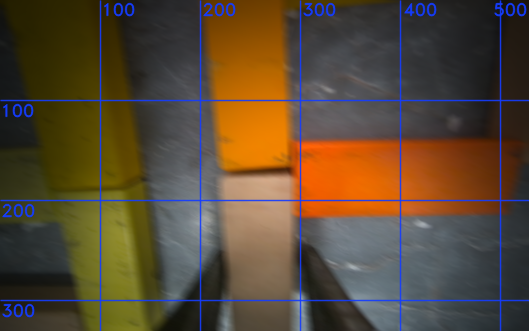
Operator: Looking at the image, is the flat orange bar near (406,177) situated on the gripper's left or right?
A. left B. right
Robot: B
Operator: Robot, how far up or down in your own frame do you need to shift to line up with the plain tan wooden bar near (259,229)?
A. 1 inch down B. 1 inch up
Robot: B
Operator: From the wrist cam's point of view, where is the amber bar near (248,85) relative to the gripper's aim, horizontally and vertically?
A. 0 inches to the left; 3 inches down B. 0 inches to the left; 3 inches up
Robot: B
